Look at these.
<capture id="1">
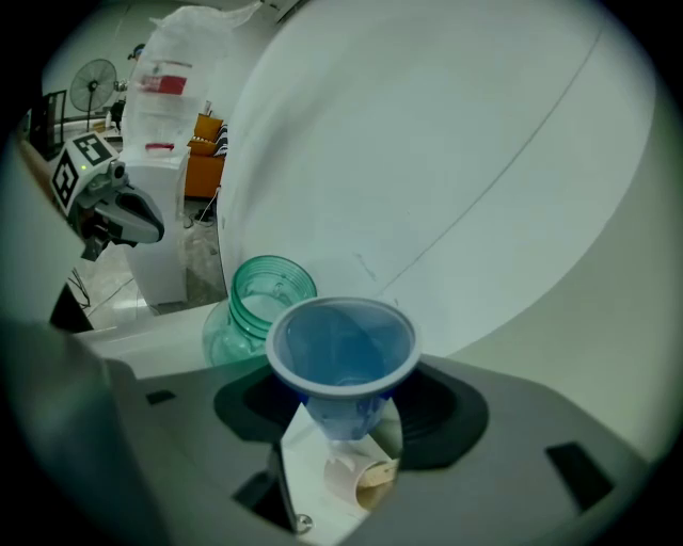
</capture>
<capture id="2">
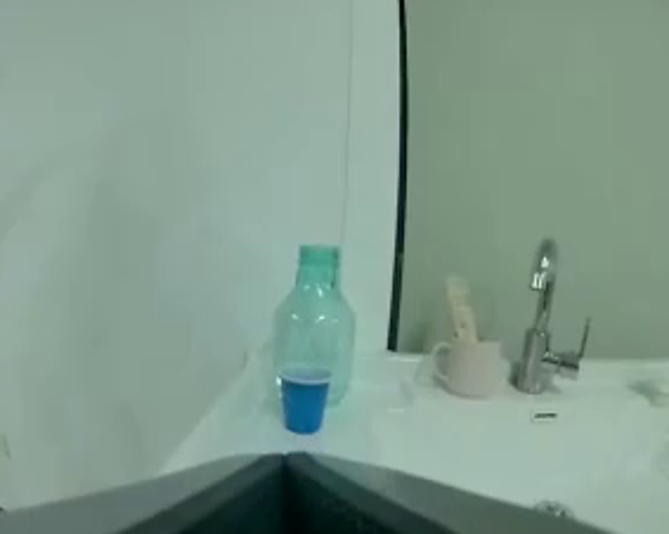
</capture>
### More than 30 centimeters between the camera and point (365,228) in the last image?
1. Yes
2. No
1

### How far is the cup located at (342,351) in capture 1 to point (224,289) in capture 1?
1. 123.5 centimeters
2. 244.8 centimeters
1

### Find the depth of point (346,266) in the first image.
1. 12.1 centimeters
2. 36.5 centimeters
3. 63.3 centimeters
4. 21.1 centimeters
4

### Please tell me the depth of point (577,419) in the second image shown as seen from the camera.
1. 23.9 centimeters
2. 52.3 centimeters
2

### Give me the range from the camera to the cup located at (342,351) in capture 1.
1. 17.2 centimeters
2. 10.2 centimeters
2

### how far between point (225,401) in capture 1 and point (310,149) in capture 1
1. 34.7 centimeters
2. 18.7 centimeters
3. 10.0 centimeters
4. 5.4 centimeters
1

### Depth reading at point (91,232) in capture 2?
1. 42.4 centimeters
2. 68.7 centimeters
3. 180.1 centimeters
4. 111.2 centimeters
2

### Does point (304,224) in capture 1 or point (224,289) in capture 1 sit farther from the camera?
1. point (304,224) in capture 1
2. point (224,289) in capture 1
2

